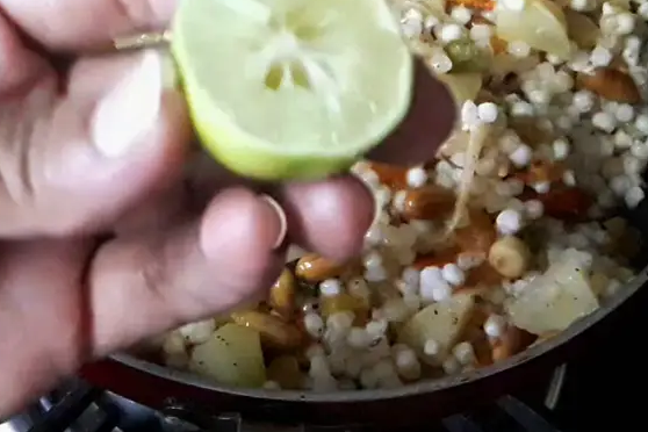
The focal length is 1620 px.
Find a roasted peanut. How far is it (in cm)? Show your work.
Pixel: (270, 329)
Endpoints: (232, 312), (301, 344)
Size in pixels = √((301 - 232)² + (344 - 312)²) = 76 px
Actual size ≈ 1.6 cm
Depth = focal length × actual size / size in pixels = 1620 × 1.6 / 76 = 34.1 cm
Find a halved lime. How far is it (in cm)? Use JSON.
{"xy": [290, 62], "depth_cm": 24.8}
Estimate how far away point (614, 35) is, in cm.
37.9
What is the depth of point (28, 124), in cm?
24.1
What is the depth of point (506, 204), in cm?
35.9
